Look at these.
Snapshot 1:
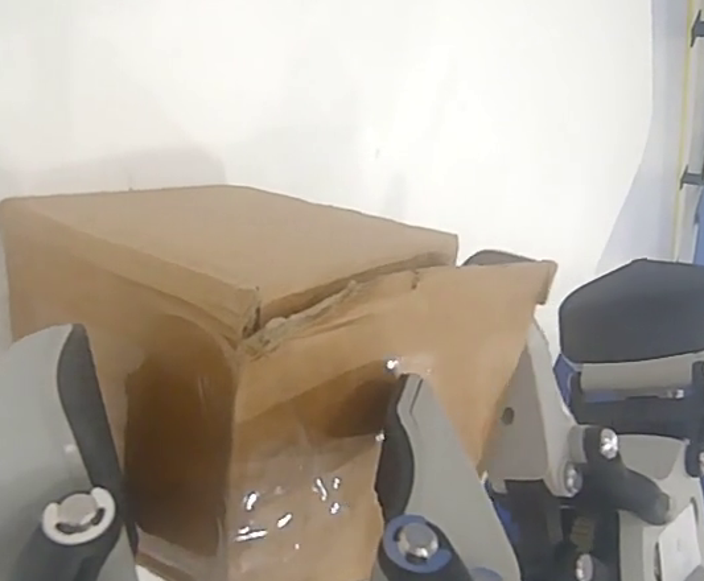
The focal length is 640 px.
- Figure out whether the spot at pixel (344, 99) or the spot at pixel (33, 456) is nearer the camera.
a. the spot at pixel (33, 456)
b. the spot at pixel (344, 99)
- a
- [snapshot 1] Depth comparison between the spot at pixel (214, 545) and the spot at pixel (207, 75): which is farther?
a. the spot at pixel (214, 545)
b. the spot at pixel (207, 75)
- b
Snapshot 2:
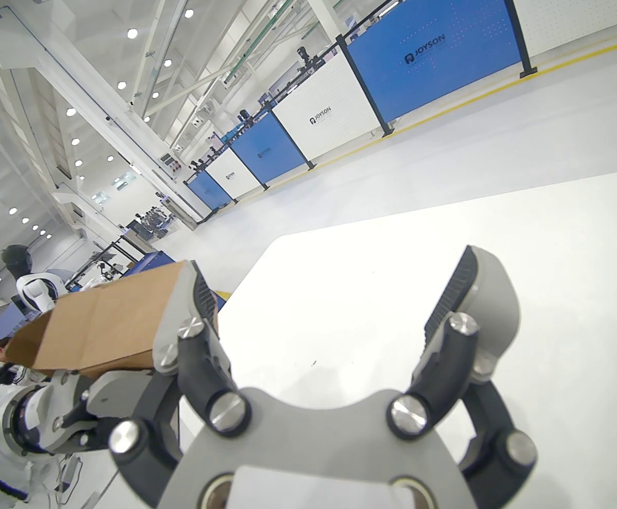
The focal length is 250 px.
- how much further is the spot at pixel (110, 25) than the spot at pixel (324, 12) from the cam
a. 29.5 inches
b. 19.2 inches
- b
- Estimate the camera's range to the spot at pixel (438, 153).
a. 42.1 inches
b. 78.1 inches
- b
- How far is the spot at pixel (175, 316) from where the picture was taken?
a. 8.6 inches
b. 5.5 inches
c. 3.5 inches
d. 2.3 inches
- c
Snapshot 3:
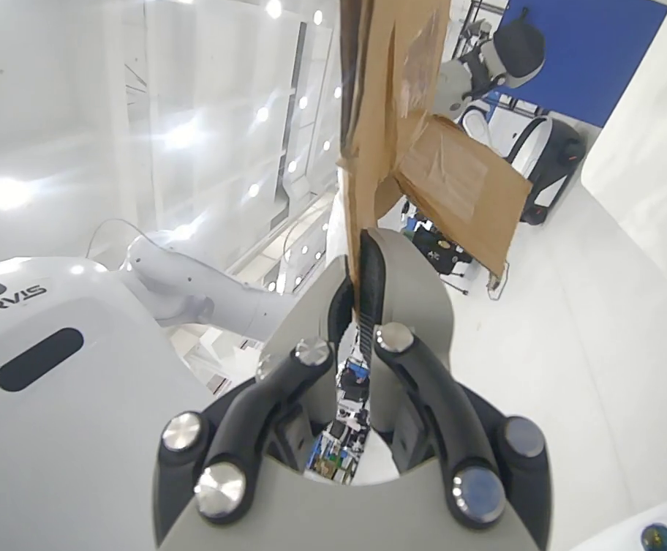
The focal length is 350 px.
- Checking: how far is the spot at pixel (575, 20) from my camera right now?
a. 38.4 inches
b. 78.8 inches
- a
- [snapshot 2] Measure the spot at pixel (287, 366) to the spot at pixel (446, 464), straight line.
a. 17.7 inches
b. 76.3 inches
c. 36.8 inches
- a
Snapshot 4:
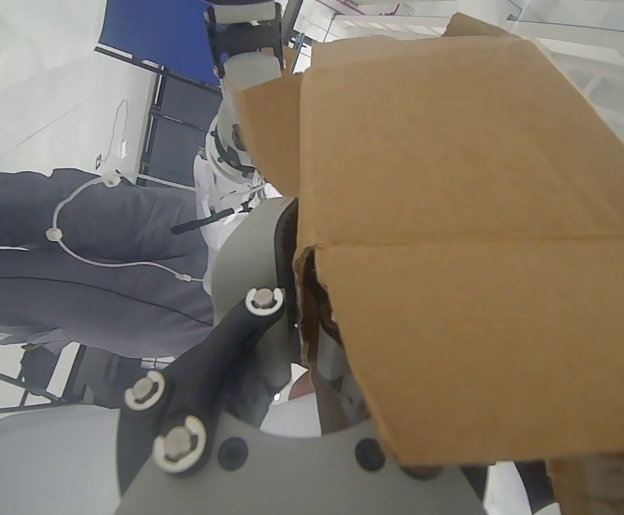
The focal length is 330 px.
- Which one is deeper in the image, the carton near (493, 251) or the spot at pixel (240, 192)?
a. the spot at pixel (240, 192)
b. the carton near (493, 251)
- a
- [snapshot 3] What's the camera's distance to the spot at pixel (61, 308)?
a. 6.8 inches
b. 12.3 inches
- b
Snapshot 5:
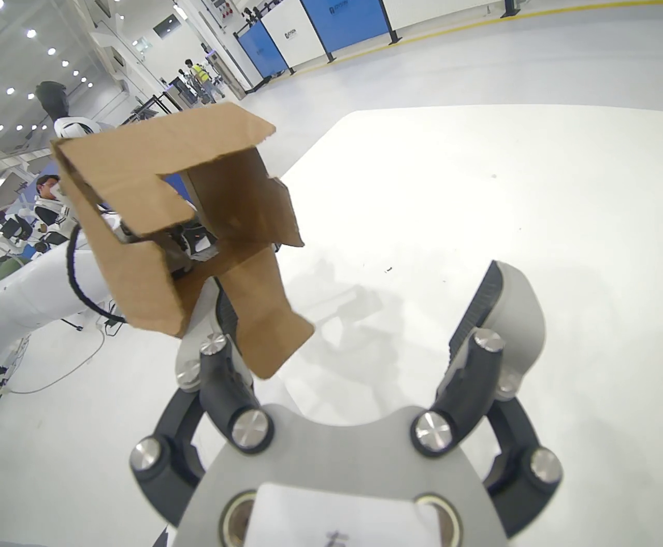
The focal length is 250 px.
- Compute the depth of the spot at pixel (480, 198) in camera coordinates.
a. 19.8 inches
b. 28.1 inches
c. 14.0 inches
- c
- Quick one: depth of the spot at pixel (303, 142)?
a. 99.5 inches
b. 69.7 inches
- a
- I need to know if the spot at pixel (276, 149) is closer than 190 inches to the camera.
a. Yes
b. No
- a
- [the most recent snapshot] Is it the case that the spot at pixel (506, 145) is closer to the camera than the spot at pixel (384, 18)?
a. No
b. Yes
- b
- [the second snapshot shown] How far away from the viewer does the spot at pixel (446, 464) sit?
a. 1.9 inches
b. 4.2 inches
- a
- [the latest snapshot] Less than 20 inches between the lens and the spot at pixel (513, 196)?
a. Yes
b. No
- a
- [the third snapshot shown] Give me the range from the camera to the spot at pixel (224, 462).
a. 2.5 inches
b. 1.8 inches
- a
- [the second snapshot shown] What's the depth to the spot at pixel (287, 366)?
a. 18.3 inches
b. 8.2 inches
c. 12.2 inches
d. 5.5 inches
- a
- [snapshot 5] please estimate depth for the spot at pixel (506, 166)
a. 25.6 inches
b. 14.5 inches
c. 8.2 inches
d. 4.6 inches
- b
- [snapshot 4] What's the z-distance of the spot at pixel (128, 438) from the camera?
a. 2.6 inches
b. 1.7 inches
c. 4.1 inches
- a
